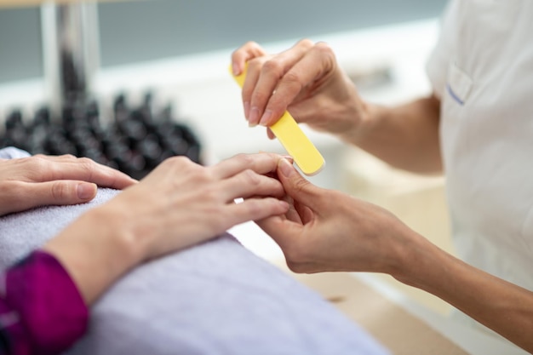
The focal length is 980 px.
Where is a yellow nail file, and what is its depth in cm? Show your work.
Location: (293, 140)
Edge pixels: (231, 65), (319, 171)
Span in the image = √((319 - 231)² + (171 - 65)²) = 138 px
Actual span ≈ 11.5 cm
Distance = focal length · actual span / span in the image = 980 · 11.5 / 138 = 81.7 cm
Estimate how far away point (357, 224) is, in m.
0.75
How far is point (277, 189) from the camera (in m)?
0.77
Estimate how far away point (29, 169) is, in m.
0.78
